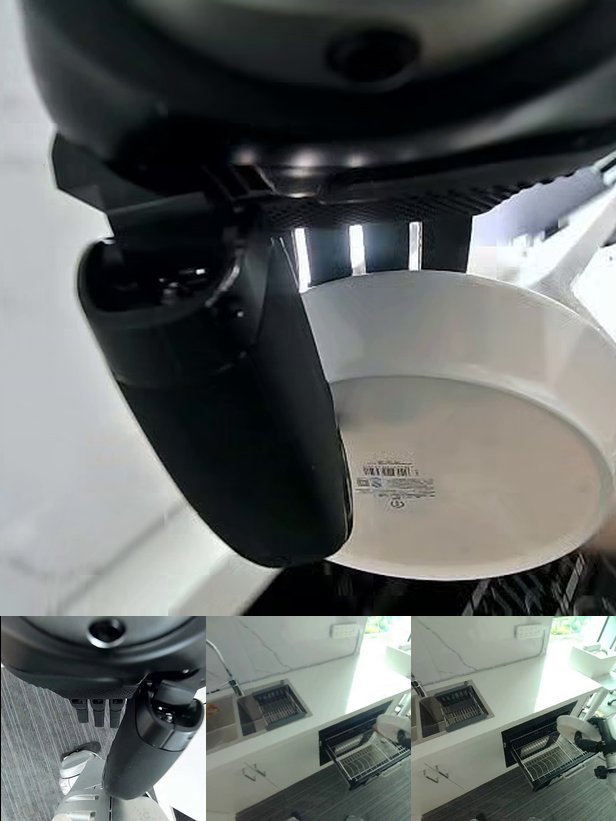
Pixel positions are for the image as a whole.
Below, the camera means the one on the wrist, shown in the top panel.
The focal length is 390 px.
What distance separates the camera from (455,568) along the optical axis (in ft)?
0.53

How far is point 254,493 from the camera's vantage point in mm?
77

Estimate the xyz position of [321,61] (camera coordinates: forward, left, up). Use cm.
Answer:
(4.8, -0.2, 3.0)

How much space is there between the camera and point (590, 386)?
0.11 metres

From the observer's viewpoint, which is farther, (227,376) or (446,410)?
(446,410)

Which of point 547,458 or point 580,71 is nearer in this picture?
point 580,71

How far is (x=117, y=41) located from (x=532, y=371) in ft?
0.36

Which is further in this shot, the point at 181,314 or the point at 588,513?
the point at 588,513

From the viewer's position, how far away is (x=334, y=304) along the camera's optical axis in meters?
0.11

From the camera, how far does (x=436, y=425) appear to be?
10.9cm

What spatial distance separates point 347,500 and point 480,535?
0.09 meters

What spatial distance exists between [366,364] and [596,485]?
86mm

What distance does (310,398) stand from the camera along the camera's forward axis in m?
0.08

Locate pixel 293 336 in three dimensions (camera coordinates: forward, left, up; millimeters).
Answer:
(73, 3, -5)

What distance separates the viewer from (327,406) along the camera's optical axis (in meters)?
0.09

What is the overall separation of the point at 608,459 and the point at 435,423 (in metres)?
0.06

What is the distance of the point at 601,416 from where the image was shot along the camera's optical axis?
0.11 meters
